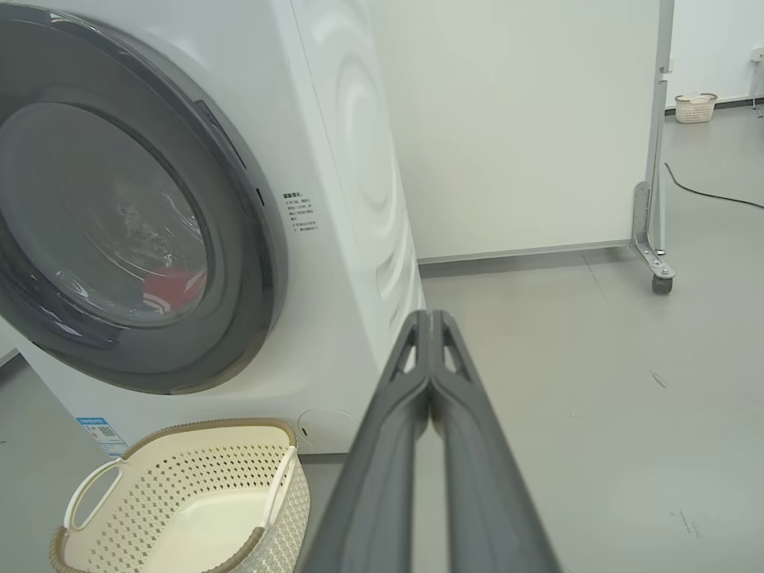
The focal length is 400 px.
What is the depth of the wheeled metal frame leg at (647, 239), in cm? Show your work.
Actual size ≈ 26.1 cm
Opposite edges: (634, 191), (662, 293)
Size in the image = √((662 − 634)² + (293 − 191)²) = 106 px
Depth = focal length × actual size ÷ size in the image = 400 × 26.1 ÷ 106 = 98.5 cm
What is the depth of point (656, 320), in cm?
86.6
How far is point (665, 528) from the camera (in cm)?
50.5
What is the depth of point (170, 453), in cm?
61.8
